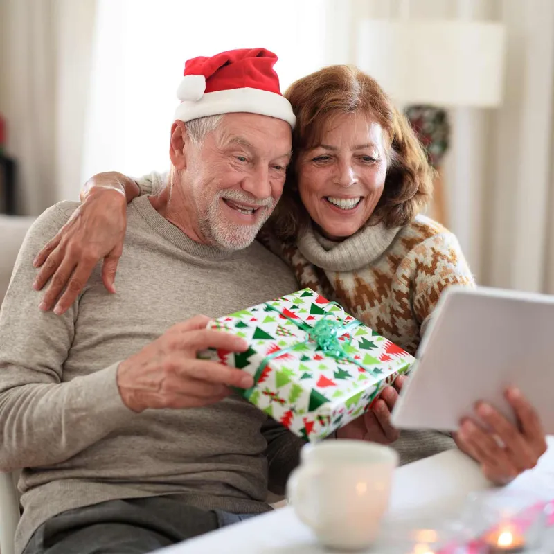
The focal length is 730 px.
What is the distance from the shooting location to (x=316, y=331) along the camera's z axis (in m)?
1.09

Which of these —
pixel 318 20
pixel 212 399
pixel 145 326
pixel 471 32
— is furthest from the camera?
pixel 318 20

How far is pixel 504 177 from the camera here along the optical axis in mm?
3236

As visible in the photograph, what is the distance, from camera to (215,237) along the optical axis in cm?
146

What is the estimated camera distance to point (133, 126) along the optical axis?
3.45m

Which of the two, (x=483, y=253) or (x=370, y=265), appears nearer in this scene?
(x=370, y=265)

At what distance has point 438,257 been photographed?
1.42m

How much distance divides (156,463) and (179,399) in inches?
9.1

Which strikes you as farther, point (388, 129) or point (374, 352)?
point (388, 129)

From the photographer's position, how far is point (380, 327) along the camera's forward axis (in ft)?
4.86

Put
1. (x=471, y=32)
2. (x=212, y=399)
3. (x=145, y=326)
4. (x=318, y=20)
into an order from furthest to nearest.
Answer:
(x=318, y=20) > (x=471, y=32) > (x=145, y=326) > (x=212, y=399)

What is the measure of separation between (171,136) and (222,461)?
2.29 ft

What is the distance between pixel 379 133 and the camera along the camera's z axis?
1.51 m

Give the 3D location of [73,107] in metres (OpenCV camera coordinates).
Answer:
(-1.00, -0.83, 3.58)

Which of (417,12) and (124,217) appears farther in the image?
(417,12)

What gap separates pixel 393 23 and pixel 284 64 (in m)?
0.66

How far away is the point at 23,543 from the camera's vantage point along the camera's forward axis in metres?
1.15

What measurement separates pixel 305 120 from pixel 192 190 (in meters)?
0.27

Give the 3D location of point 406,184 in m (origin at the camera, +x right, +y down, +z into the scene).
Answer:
(0.28, -0.20, 1.58)

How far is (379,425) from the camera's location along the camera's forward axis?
1.26m

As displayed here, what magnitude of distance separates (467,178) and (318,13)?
1.00m

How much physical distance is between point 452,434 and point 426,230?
16.2 inches

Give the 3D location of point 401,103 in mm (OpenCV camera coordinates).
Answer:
(498, -695, 2924)
